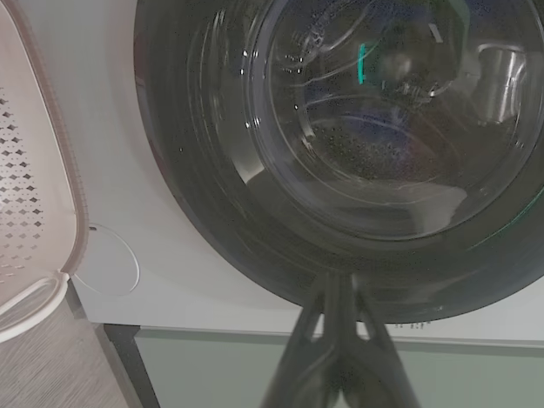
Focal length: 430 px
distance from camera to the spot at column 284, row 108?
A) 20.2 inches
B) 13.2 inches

A

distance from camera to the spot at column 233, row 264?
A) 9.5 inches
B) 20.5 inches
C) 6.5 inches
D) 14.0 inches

B

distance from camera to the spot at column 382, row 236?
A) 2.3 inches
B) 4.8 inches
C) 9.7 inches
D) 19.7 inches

D

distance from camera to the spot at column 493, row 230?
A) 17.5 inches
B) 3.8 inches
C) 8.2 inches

A

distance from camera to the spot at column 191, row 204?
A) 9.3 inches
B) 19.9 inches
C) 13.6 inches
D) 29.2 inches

B

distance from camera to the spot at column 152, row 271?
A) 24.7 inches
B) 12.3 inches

A

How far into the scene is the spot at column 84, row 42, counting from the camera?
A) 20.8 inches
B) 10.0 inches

A

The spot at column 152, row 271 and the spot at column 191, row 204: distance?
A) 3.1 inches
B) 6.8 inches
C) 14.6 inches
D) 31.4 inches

B

